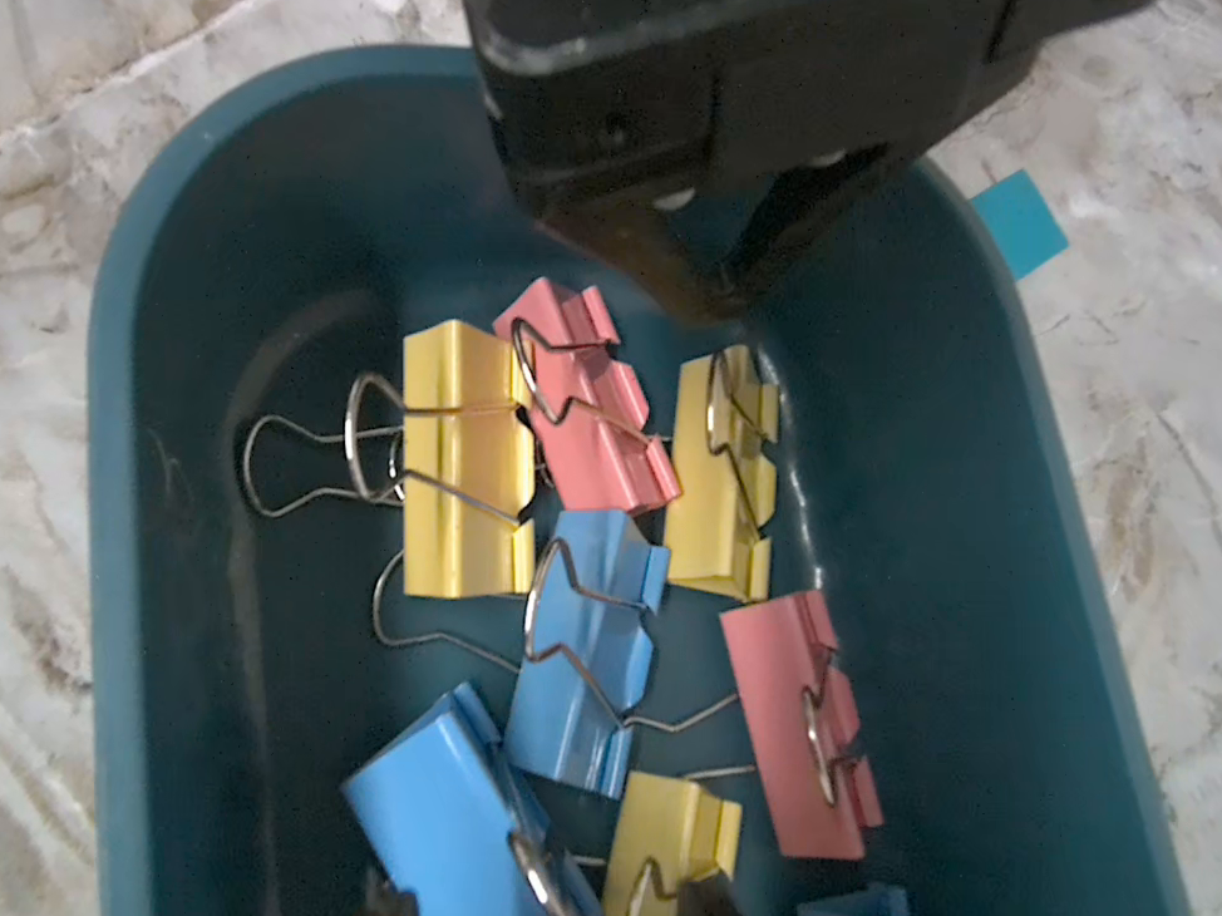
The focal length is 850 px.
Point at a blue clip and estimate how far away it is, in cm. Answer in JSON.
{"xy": [472, 858], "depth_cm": 14.3}
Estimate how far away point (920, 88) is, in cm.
8.3
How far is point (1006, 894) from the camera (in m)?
0.168
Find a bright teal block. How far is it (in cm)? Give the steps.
Position in the image: (1019, 218)
Opposite edges: (997, 183), (1044, 264)
Span in the image = sqrt((1044 - 997)^2 + (264 - 183)^2) = 94 px
Real span ≈ 2.4 cm
Distance from the camera = focal length * real span / span in the image = 850 * 2.4 / 94 = 21.7 cm
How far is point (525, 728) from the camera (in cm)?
17.0
